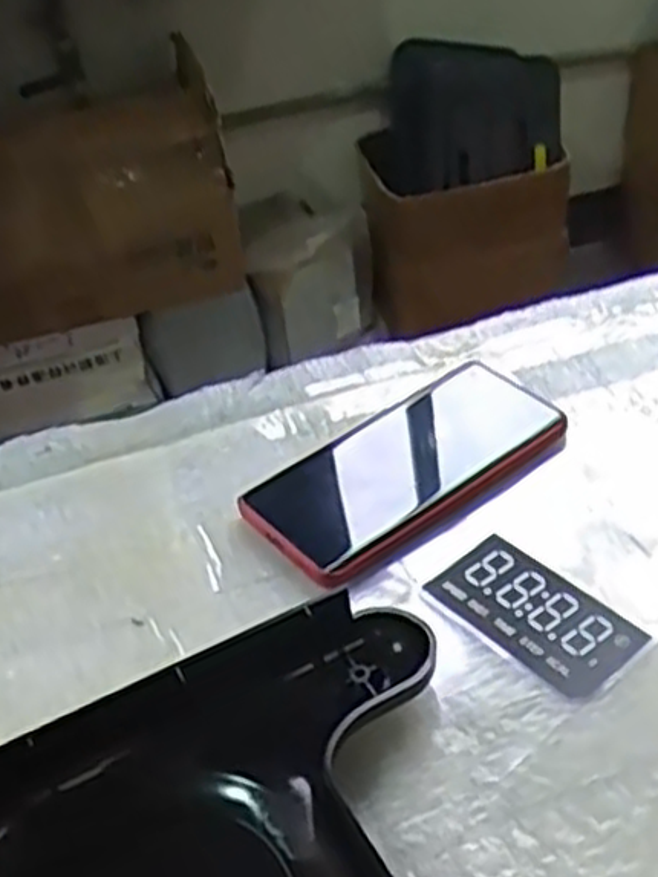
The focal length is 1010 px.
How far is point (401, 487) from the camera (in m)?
0.52
